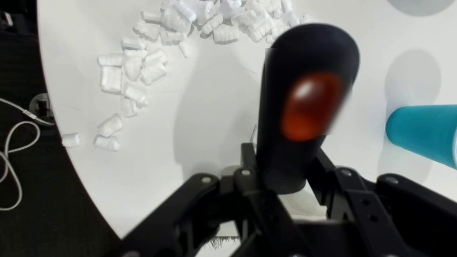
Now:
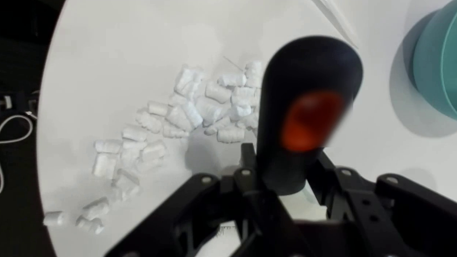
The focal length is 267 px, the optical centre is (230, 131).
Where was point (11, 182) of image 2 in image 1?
[28, 190]
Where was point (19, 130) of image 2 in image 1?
[27, 136]
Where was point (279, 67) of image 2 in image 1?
on the gripper
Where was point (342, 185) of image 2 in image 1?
on the gripper
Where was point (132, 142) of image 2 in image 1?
[133, 52]
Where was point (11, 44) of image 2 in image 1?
[5, 53]
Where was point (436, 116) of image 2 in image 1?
out of view
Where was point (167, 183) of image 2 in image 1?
[175, 93]
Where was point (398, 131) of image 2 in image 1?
[392, 16]
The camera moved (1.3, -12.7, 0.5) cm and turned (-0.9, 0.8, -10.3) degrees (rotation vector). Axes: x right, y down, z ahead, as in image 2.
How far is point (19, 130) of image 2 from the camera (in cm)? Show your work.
Match in image 1: (27, 136)
Lens distortion: small
Without the rotation = (27, 136) rotated by (0.9, -0.8, 10.3) degrees = (24, 95)
Shift in y = 95 - 130 = -35 px
Pixels from centre = 95 - 131 = -36 px
Depth = (focal length * move down - pixels from centre * move ahead) / shift = (267 * (-12.7) - (-36) * 0.5) / (-35) = (-3390.9 - (-18)) / (-35) = -3372.9 / (-35) = 96.4 cm
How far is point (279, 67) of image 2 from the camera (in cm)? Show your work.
Match in image 1: it moves with the camera, so can't triangulate
Depth ~ 10.0 cm
